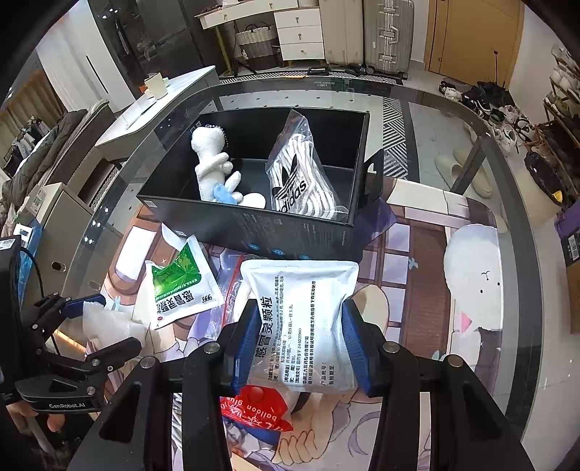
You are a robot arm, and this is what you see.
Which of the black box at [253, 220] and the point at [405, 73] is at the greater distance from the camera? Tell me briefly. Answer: It's the point at [405, 73].
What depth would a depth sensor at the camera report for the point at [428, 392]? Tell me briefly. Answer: Looks like 5.0 inches.
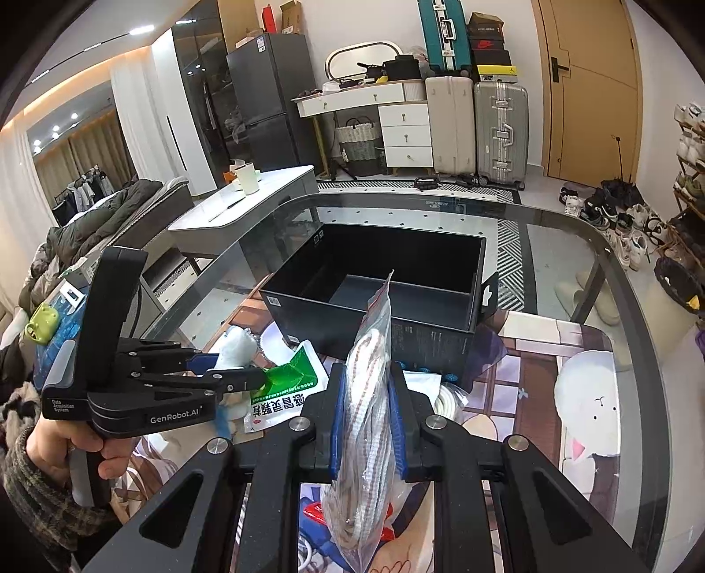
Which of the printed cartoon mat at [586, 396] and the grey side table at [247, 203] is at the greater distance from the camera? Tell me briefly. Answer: It's the grey side table.
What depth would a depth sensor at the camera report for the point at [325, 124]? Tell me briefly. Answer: Looks like 77.5 inches.
